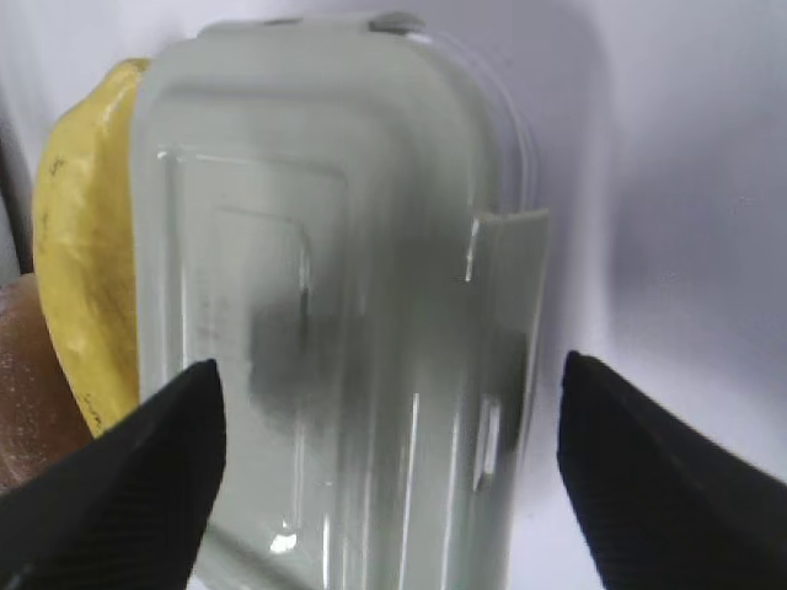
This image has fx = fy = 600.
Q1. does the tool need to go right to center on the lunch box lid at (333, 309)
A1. no

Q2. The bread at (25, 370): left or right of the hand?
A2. Left, that's it.

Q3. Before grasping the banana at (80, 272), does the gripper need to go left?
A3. yes

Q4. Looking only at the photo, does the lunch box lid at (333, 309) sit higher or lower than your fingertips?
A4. The lunch box lid at (333, 309) is higher in the photo.

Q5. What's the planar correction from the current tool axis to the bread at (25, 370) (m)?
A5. Go 0.138 m left and 0.057 m down.

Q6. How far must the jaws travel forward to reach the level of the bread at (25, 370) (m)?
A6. Close to 0.101 m.

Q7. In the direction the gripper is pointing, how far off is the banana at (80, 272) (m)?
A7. 0.104 m forward.

